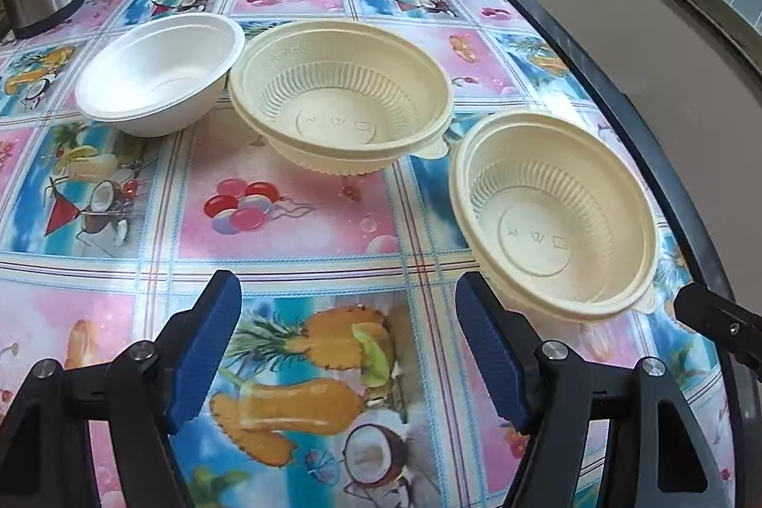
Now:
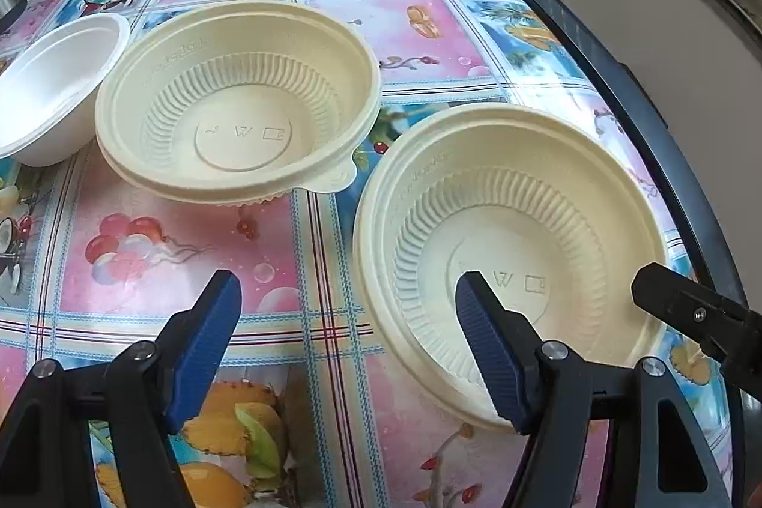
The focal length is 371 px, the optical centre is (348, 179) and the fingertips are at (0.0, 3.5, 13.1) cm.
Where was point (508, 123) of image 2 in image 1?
[543, 126]
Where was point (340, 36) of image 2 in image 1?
[415, 55]
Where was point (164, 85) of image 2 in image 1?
[269, 80]
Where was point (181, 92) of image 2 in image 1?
[280, 87]
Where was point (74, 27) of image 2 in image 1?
[170, 22]
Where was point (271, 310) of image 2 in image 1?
[376, 251]
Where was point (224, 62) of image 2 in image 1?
[316, 67]
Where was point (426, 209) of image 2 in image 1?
[481, 186]
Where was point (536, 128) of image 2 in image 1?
[564, 132]
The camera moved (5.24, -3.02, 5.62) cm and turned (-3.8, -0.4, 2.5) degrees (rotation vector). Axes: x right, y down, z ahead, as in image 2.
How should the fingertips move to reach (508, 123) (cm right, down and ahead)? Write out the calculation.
In image 1: (543, 126)
Lens distortion: too large to triangulate
Depth ~ 16.7 cm
Right of the camera ~ 7.7 cm
Down from the camera ~ -2.7 cm
Offset = (right, down, depth) - fingertips = (7.7, -2.7, 16.7) - (0.0, 3.5, 13.1) = (7.7, -6.2, 3.6) cm
Is that point where the fingertips would close? no
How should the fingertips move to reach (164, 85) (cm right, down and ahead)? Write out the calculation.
In image 1: (269, 80)
Lens distortion: too large to triangulate
Depth ~ 19.7 cm
Right of the camera ~ -11.0 cm
Down from the camera ~ -5.6 cm
Offset = (right, down, depth) - fingertips = (-11.0, -5.6, 19.7) - (0.0, 3.5, 13.1) = (-11.0, -9.1, 6.6) cm
Is that point where the fingertips would close? no
